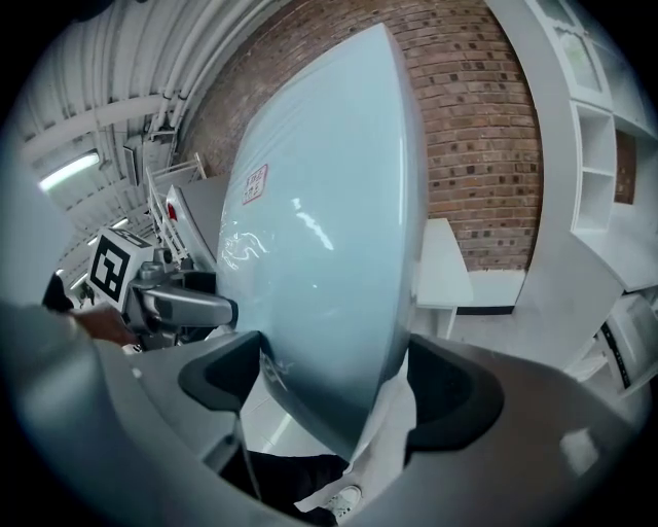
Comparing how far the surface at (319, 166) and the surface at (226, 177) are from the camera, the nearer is the surface at (319, 166).
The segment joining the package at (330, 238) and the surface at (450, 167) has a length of 89.9 cm.
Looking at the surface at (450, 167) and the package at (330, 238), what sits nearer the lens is the package at (330, 238).
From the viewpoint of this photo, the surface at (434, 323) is 74.8 cm away.
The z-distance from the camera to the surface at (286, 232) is 7.4 cm.
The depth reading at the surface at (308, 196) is 6.6 cm.
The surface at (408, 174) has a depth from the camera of 4.6 cm.
